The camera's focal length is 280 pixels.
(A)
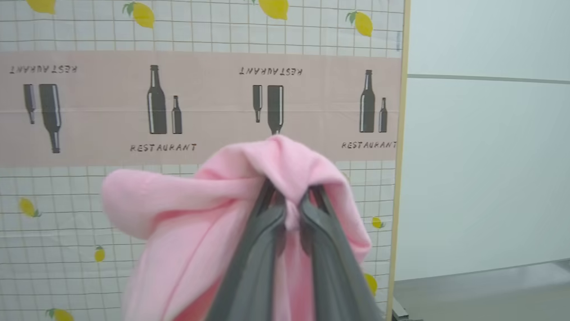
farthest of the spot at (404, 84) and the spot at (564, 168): The spot at (564, 168).
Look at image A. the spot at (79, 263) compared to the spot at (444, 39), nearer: The spot at (79, 263).
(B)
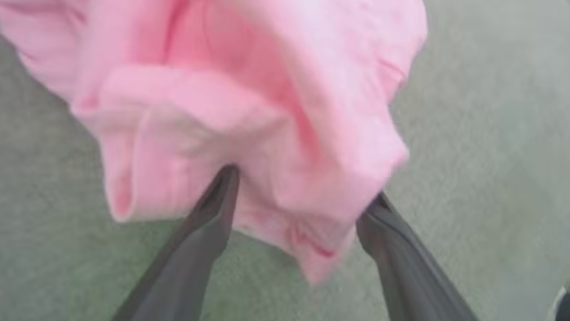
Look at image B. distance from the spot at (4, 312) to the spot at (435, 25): 284 mm.
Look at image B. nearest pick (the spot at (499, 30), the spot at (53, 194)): The spot at (53, 194).
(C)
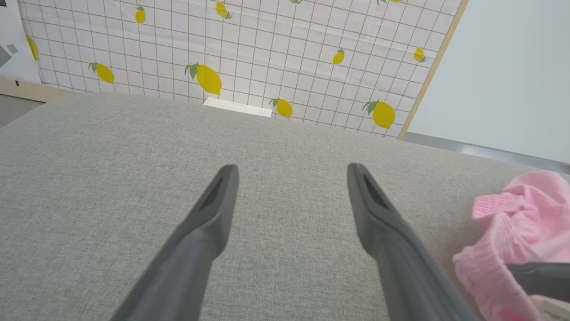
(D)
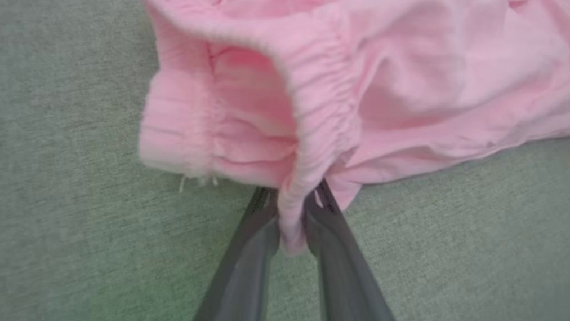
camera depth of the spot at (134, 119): 110 mm.
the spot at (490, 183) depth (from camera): 147 mm.
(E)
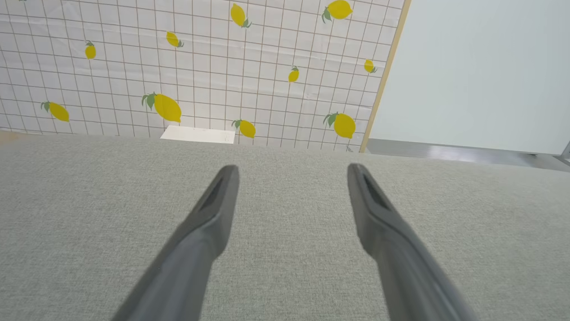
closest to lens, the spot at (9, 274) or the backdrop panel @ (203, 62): The spot at (9, 274).
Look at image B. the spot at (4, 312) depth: 85 mm.
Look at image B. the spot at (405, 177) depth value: 156 mm.
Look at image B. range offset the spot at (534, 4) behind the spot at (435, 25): 73 mm.
